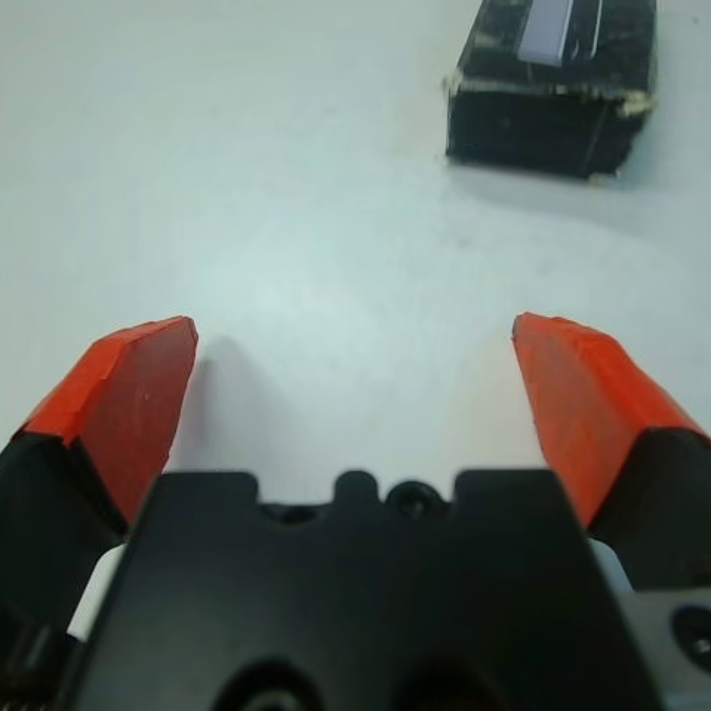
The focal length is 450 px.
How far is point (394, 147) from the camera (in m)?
0.178
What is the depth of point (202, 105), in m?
0.198
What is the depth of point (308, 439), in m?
0.133
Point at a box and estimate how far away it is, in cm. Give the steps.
Position in the image: (553, 82)
Opposite edges: (448, 88), (653, 88)
Span in pixels = 653 - 448 = 205 px
Real span: about 6.2 cm
Depth = focal length * real span / span in pixels = 450 * 6.2 / 205 = 13.6 cm
